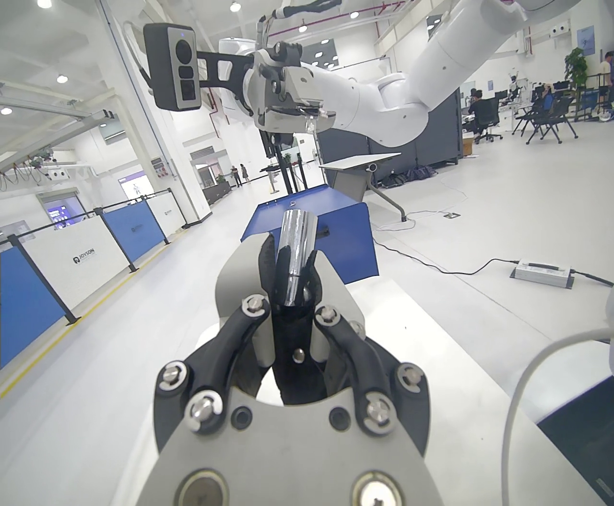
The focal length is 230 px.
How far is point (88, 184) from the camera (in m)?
5.624
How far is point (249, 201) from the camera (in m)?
6.380
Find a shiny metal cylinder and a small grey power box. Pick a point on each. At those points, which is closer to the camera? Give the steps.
Shiny metal cylinder: pixel (299, 225), depth: about 11.9 cm
Small grey power box: pixel (529, 271), depth: about 124.8 cm
Comparison: 11.9 < 124.8
Closer to the camera: shiny metal cylinder
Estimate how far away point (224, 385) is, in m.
0.064
